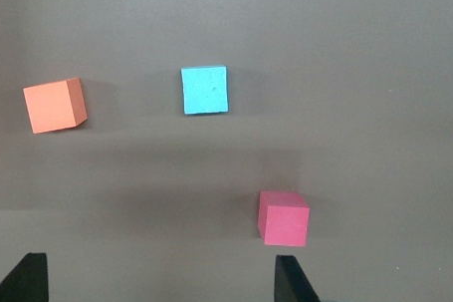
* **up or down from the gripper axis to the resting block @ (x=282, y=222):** down
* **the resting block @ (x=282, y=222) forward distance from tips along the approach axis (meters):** 0.361
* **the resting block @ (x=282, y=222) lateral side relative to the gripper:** right
